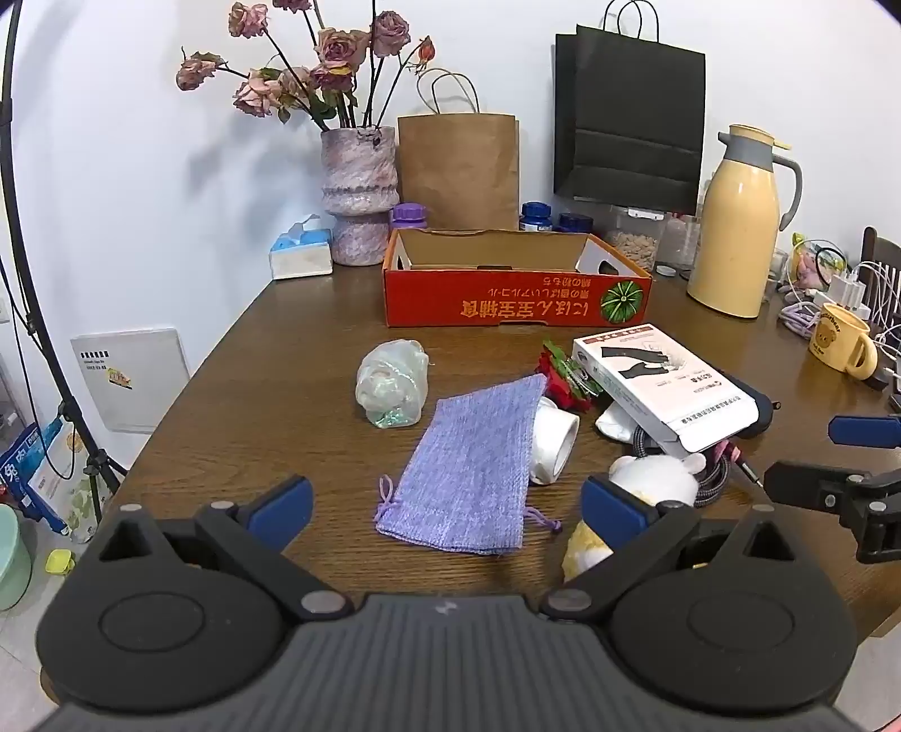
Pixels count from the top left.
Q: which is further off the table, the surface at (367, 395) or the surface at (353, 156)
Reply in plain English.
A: The surface at (353, 156) is higher.
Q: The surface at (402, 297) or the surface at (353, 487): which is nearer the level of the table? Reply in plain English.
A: It's the surface at (353, 487).
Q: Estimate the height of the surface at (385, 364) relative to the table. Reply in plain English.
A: It's 2.3 in up.
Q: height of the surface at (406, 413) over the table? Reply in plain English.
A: Its height is 0.7 in.
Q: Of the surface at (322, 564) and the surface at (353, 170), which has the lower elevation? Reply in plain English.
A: It's the surface at (322, 564).
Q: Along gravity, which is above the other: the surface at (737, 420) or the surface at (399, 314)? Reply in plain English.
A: The surface at (737, 420) is higher.
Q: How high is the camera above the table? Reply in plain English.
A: It's 8.5 in up.
